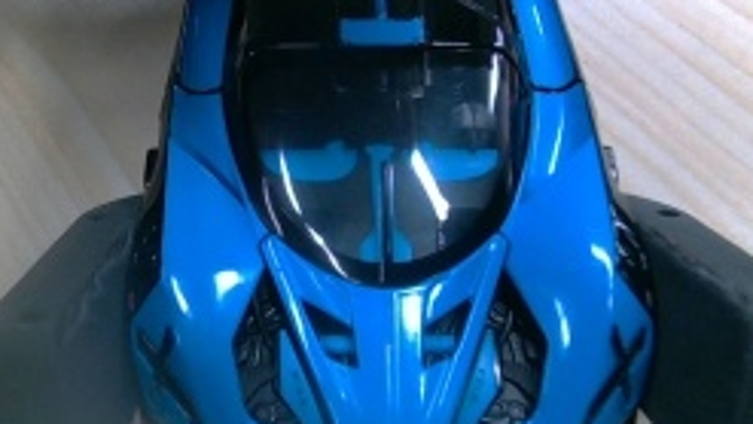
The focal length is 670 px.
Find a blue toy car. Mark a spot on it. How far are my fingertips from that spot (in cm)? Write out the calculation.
Where the fingertips would meet: at (368, 236), depth ≈ 11.2 cm
Blue toy car: at (391, 327), depth ≈ 8.0 cm
Ahead = object depth − fingertip depth = 8.0 − 11.2 = -3.2 cm
Right of the fingertips ≈ 0.0 cm
Down from the fingertips ≈ 0.9 cm
Distance = √(ahead² + right² + down²) = √((-3.2)² + 0.0² + 0.9²) = 3.3 cm
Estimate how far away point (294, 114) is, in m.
0.089
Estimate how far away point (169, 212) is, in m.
0.077
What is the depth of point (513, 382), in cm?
7.9
